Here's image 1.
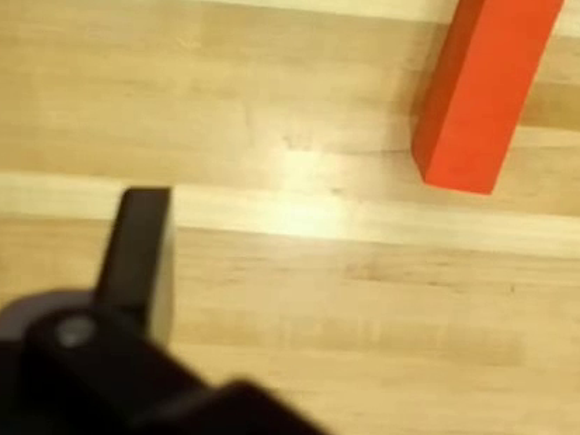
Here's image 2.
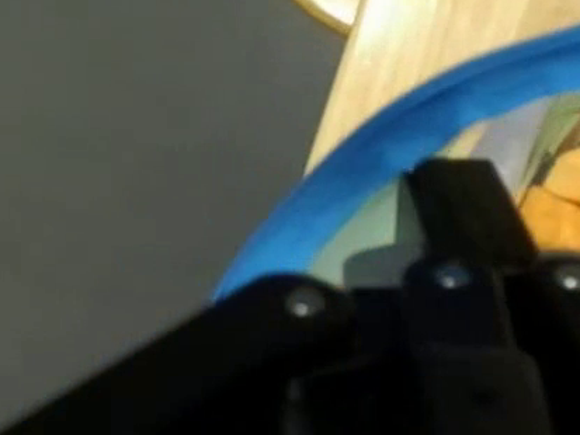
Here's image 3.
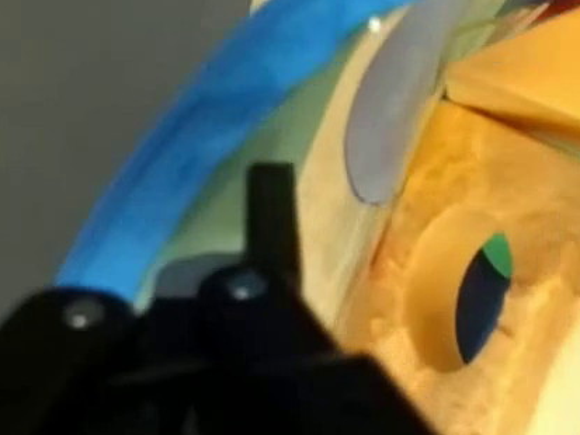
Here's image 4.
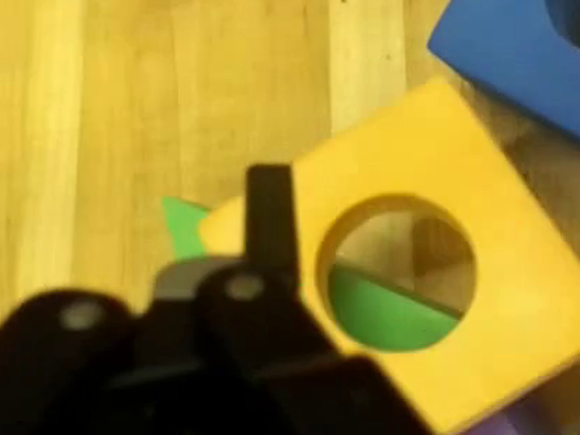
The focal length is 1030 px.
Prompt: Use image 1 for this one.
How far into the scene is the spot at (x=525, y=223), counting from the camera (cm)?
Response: 57.3cm

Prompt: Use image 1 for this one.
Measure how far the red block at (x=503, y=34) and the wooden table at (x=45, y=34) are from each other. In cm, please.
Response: 22.1cm

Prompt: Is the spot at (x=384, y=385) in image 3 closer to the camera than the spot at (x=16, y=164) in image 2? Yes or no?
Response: yes

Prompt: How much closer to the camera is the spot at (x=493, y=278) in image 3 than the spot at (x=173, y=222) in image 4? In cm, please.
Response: 8.5cm

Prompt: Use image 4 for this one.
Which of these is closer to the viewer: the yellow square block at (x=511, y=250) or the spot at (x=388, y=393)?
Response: the spot at (x=388, y=393)

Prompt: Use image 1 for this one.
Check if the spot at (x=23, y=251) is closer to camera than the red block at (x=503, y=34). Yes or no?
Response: no

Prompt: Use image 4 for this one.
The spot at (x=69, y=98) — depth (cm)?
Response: 39.2cm

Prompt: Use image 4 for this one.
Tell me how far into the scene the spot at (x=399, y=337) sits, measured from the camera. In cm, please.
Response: 27.0cm

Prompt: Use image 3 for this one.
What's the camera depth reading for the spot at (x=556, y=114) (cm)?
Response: 21.1cm

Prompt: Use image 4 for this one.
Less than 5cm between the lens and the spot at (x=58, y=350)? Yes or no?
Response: no

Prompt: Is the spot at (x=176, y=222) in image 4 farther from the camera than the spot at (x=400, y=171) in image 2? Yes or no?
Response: yes

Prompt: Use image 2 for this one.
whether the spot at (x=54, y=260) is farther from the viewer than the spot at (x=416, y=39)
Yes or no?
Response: yes

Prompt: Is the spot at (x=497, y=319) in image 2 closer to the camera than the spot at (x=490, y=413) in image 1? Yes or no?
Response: yes

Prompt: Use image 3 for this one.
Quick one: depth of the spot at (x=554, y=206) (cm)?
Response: 21.9cm

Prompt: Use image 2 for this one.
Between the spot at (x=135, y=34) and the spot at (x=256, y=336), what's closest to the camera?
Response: the spot at (x=256, y=336)

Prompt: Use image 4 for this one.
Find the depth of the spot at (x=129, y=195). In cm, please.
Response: 37.0cm

